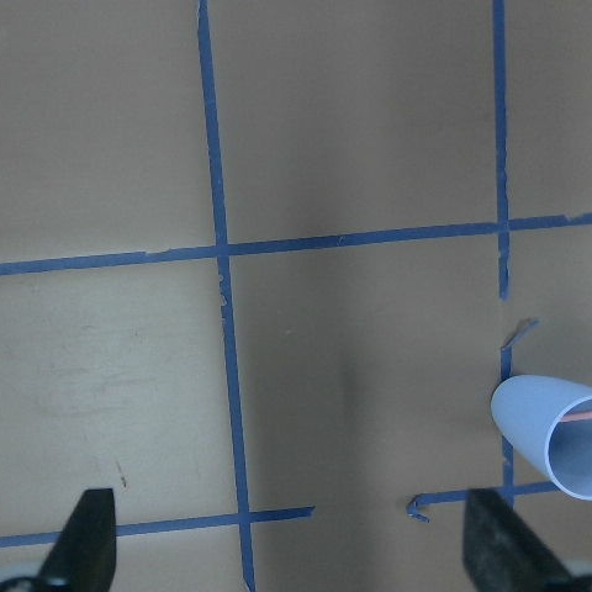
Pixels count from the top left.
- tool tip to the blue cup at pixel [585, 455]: 15.6 in.
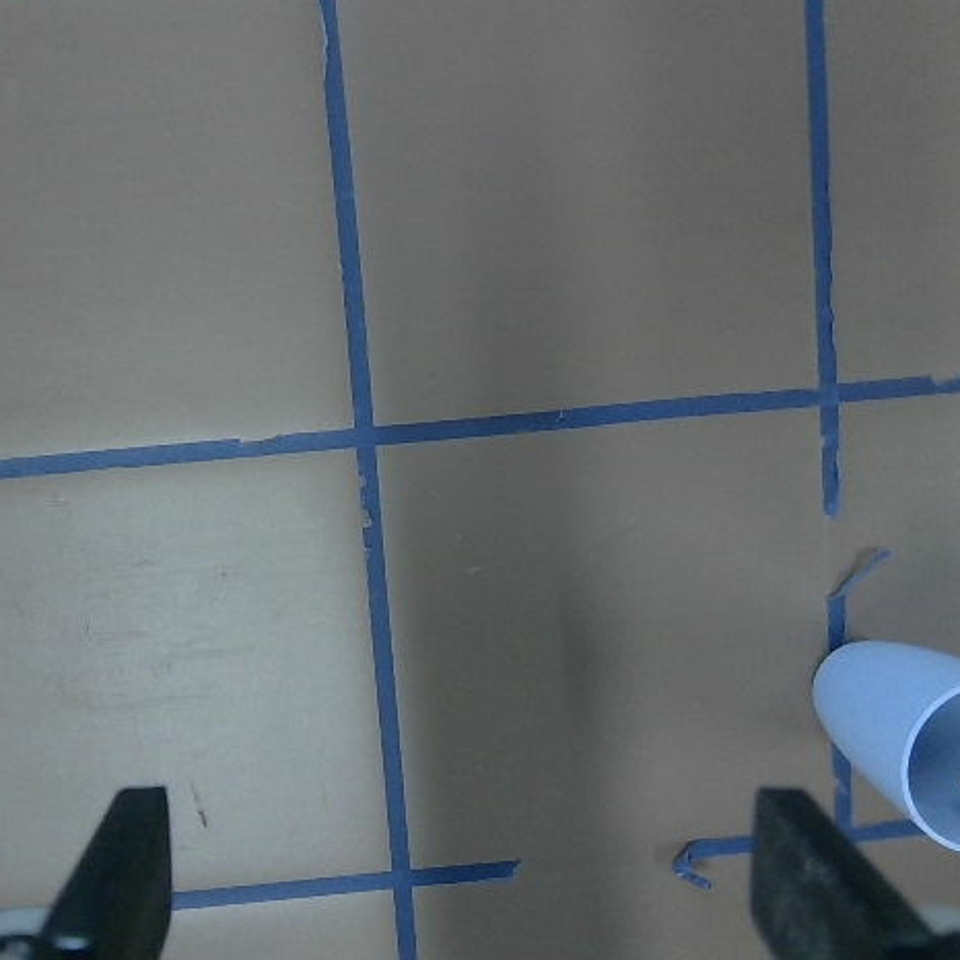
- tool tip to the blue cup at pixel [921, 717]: 13.0 in.
